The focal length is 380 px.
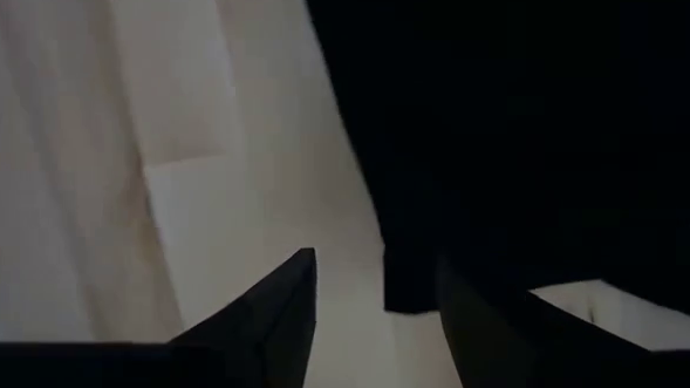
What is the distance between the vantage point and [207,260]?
0.16 meters

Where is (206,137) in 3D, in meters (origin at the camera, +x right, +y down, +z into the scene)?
(-0.056, -0.023, 0.153)

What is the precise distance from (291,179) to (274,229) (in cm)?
2.2

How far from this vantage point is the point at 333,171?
15.1 centimetres

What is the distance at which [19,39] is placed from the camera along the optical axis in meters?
0.15

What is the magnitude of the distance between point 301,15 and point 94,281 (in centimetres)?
14.8

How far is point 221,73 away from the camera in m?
0.15

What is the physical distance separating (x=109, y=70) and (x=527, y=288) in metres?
0.19

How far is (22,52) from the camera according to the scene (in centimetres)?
15.3

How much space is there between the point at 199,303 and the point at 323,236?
2.57 inches

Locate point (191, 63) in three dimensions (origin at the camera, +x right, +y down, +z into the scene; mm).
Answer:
(-60, -51, 148)

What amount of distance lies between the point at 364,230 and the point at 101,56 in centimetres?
12.6

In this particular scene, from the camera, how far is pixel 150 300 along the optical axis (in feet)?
0.56

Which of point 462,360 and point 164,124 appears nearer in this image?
point 462,360

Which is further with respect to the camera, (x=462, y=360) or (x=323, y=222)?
(x=323, y=222)

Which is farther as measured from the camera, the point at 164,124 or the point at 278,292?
the point at 164,124

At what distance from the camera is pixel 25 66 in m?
0.15

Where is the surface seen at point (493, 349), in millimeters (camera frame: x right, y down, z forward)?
(29, 30, 73)

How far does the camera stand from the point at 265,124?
0.15m

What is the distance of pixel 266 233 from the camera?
0.521 feet
